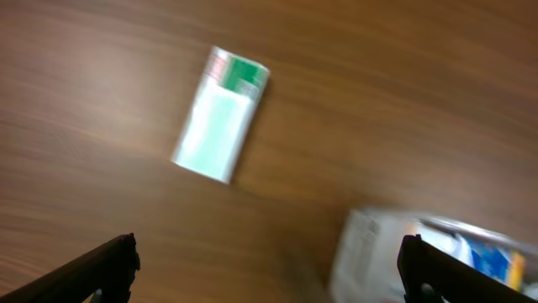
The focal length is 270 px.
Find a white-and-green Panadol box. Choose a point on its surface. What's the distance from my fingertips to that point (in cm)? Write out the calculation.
Where the fingertips would meet: pixel (266, 249), depth ≈ 9.5 cm
White-and-green Panadol box: pixel (234, 77), depth ≈ 26.4 cm
Forward = object depth − fingertip depth = 26.4 − 9.5 = 16.9 cm
Right of the fingertips ≈ -3.3 cm
Down from the fingertips ≈ -10.7 cm
Distance = √(forward² + right² + down²) = √(16.9² + (-3.3)² + (-10.7)²) = 20.3 cm
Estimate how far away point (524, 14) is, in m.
0.344
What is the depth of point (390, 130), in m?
0.311
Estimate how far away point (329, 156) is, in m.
0.300
